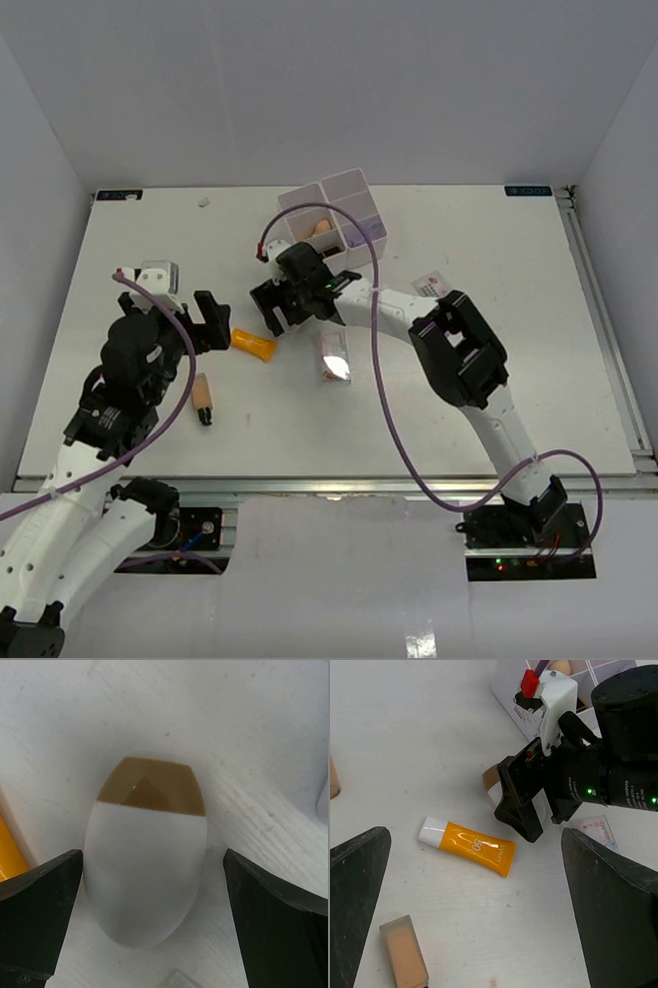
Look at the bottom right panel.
How far are the pincers' tips from the orange tube at (469, 847)? Roughly is fine. Reply in plain English. That's about 9 in.
Looking at the gripper, is the tan stick at (403, 953) off to its left or its right? Reply in plain English. Hmm, left.
From this vantage point, how far off is the tan stick at (403, 953)? Roughly is fine. Reply in plain English. About 12 in.
